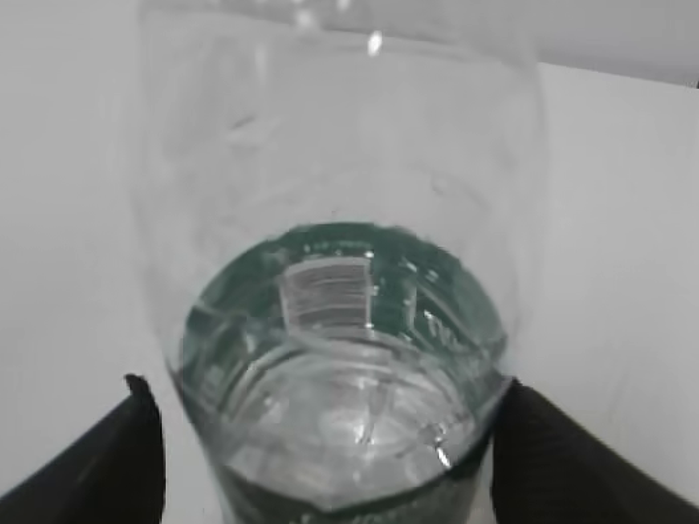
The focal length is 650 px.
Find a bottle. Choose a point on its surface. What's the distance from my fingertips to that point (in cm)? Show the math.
Where the fingertips would meet: at (328, 429), depth ≈ 12.1 cm
Bottle: at (338, 171), depth ≈ 28.9 cm
Forward = object depth − fingertip depth = 28.9 − 12.1 = 16.8 cm
Right of the fingertips ≈ 0.3 cm
Down from the fingertips ≈ -7.9 cm
Straight-line distance = √(forward² + right² + down²) = √(16.8² + 0.3² + (-7.9)²) = 18.6 cm
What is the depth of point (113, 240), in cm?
25.8
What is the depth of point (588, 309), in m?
0.225
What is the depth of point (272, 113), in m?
0.327
